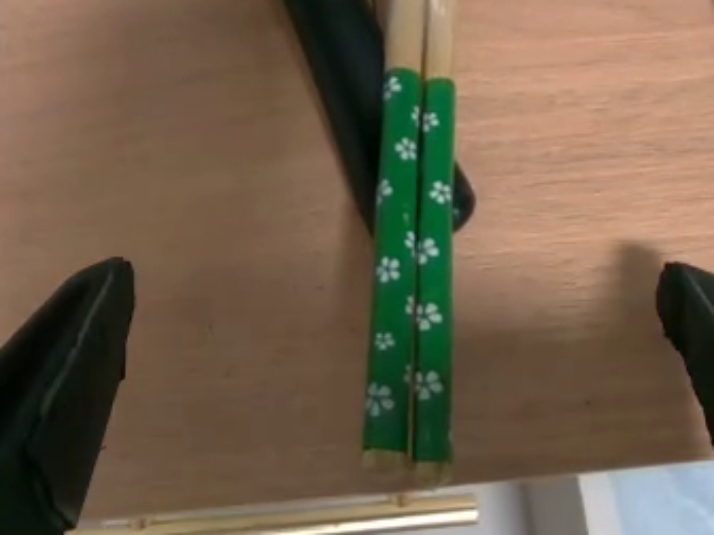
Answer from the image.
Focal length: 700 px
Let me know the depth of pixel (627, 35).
16.3 cm

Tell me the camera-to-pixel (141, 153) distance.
15.4 cm

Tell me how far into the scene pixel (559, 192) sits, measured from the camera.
15.1 cm

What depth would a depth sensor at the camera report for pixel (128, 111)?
15.8 cm

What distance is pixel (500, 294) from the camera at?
14.3 cm

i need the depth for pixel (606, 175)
15.2 cm

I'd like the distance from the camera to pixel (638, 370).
13.9 cm

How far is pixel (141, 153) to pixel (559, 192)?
9.1 cm

